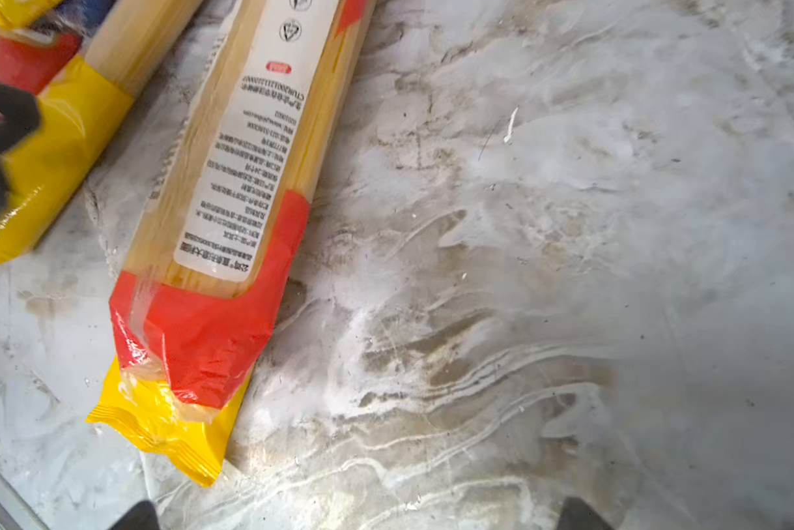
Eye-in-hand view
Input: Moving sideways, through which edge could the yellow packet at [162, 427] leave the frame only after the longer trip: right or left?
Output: right
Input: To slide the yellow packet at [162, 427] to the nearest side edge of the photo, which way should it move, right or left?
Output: left
